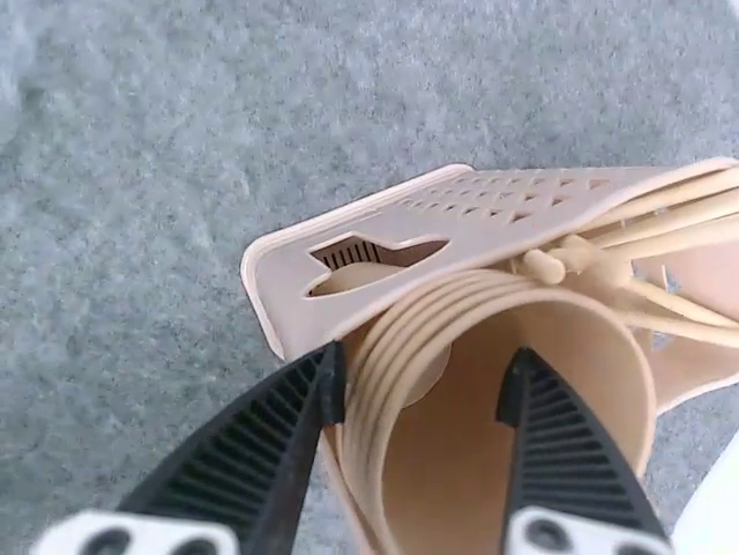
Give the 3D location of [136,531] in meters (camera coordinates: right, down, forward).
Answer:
(-0.032, 0.036, 0.074)

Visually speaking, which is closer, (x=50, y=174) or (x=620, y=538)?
(x=620, y=538)

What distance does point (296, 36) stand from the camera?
0.256m

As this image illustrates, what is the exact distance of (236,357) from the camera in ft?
0.907

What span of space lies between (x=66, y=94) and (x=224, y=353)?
0.139 meters

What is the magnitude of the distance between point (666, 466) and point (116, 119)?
0.464 metres

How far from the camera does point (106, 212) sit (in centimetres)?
24.2

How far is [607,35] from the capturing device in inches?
12.69

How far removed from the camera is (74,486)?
0.261 metres

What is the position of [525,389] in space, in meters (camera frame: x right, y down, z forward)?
(0.036, 0.026, 0.115)

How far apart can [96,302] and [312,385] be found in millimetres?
174

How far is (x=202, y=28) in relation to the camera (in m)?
0.241

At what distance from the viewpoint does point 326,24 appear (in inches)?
10.25

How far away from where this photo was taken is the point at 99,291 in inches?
9.74

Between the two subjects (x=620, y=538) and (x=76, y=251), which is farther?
(x=76, y=251)

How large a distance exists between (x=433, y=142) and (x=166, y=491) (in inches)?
9.71

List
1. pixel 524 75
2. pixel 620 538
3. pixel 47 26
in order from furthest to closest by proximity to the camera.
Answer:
pixel 524 75, pixel 47 26, pixel 620 538

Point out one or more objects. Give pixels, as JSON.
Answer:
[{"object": "paper cups", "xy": [400, 348]}, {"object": "basket", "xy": [463, 220]}]
